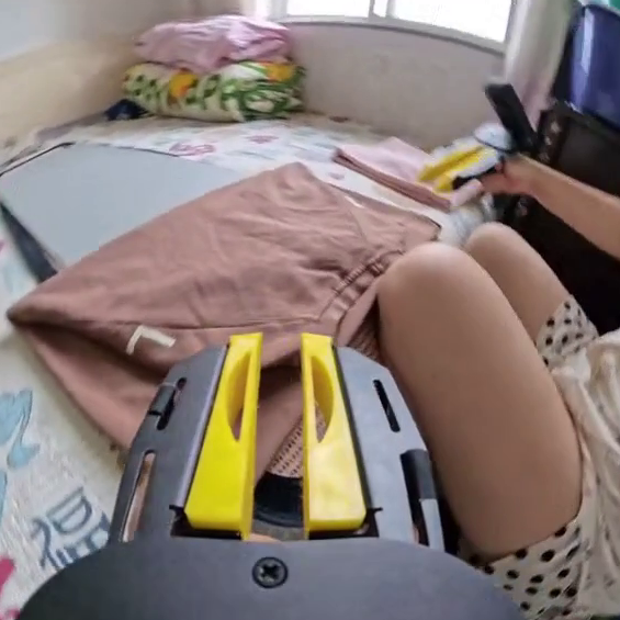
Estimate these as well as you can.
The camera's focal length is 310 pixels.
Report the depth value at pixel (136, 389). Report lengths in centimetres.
Approximately 38.7 centimetres.
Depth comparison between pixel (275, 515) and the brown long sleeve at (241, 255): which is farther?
I think the brown long sleeve at (241, 255).
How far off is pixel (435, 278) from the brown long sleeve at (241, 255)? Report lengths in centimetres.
About 37.2 centimetres, straight-line.
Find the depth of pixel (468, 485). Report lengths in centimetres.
Around 35.0 centimetres.
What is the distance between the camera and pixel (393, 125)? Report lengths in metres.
Around 2.042 metres.
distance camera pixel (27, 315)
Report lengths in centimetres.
Estimated at 42.8 centimetres.
